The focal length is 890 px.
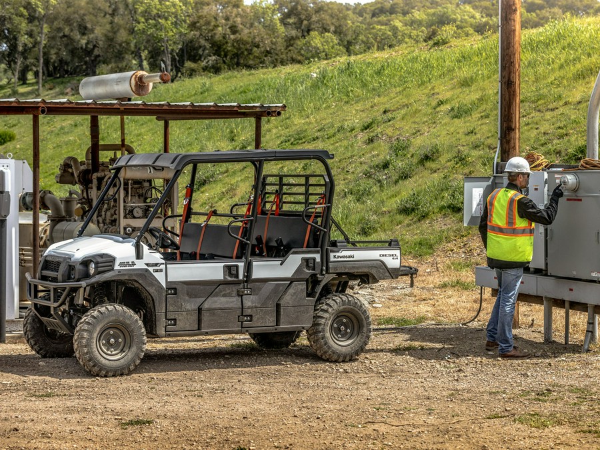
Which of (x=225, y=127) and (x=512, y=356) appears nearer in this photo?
(x=512, y=356)

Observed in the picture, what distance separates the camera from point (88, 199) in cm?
1706

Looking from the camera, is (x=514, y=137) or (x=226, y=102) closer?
(x=514, y=137)

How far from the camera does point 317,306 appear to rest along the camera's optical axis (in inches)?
384

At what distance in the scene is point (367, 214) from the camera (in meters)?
23.6

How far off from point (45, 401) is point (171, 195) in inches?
303

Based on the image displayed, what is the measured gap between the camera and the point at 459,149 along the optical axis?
82.0ft

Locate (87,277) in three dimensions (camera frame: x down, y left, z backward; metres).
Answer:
(0.51, 2.08, -8.75)

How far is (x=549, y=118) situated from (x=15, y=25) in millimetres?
64469

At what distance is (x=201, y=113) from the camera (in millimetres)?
14906

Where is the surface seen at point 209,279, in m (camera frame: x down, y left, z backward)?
(0.55, 0.93, -9.14)

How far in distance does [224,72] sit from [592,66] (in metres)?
38.8

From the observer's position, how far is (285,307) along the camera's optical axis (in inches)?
373

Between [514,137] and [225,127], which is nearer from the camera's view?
[514,137]

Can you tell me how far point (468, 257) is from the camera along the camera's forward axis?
19234 millimetres

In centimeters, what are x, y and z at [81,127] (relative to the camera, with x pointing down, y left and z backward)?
(-490, 1096, -4459)

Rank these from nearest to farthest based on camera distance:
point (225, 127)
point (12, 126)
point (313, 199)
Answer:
point (313, 199), point (225, 127), point (12, 126)

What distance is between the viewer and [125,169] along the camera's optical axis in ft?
37.2

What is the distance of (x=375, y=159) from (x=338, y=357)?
17875 mm

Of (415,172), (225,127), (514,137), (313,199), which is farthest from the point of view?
(225,127)

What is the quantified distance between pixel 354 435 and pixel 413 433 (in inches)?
17.4

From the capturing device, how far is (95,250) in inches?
348

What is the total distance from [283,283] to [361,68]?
28.5 m
